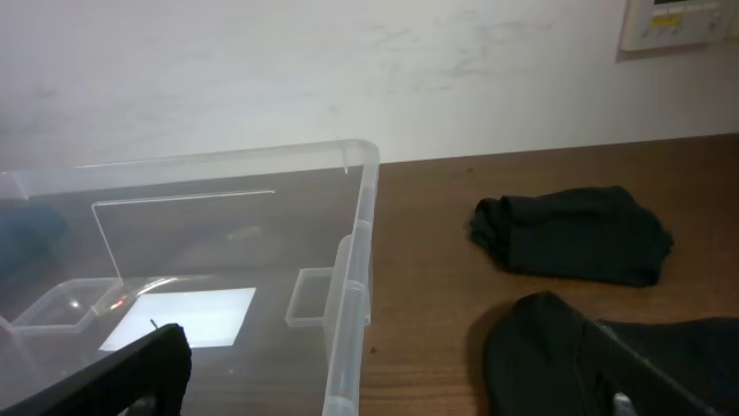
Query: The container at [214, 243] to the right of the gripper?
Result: No.
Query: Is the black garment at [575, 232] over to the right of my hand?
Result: Yes.
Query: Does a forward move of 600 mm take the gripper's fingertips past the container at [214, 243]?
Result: Yes.
